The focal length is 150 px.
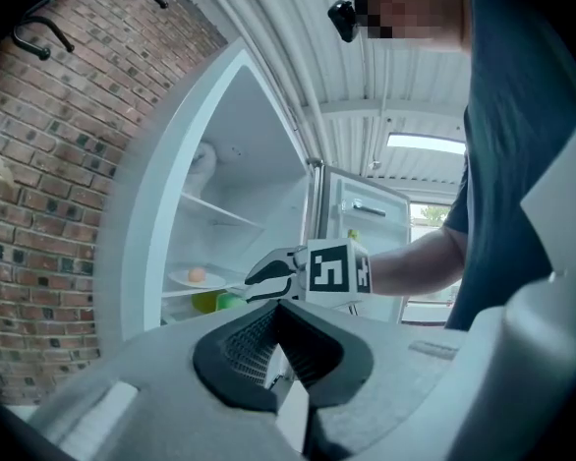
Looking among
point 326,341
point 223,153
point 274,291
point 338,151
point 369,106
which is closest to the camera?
point 326,341

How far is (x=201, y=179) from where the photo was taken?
1.261ft

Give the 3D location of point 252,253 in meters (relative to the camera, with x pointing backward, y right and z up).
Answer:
(-0.558, -0.138, -0.087)

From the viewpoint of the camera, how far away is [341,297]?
14.7 cm

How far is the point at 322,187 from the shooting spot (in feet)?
1.697

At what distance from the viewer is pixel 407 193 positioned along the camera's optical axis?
2599mm

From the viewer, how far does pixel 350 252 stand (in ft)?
0.501

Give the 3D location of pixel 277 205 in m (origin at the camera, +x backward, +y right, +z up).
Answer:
(-0.557, -0.039, 0.094)

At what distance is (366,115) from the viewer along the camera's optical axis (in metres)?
1.318

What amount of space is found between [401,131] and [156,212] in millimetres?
2574

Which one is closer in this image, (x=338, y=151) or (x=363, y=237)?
(x=363, y=237)

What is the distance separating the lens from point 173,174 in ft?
0.370

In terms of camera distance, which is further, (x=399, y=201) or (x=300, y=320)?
(x=399, y=201)

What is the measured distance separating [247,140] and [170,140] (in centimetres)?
31.4

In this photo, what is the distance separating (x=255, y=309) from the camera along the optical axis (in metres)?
0.092

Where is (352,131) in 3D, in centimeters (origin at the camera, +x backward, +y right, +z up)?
(-178.6, 92.2, 140.5)

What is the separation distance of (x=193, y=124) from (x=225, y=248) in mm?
546

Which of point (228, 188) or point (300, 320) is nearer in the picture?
point (300, 320)

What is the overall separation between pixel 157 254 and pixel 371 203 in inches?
25.14

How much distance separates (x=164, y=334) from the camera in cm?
5.1

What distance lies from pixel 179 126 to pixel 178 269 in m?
0.549

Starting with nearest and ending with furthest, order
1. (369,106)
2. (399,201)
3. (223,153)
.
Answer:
(223,153), (399,201), (369,106)

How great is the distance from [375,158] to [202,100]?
9.354 ft
